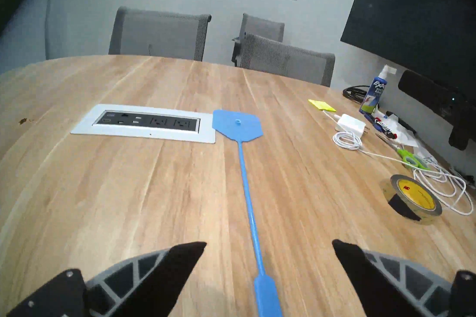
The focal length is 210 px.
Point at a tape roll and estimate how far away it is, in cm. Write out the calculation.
Location: (407, 195)
Endpoints: (387, 180), (434, 218)
Size in the image = √((434 - 387)² + (218 - 180)²) = 60 px
Physical size ≈ 10.4 cm
Depth = focal length × physical size / size in the image = 210 × 10.4 / 60 = 36.4 cm
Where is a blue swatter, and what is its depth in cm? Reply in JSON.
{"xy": [241, 127], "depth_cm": 43.3}
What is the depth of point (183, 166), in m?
0.304
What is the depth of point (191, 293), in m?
0.181
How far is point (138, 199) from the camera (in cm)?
24.1
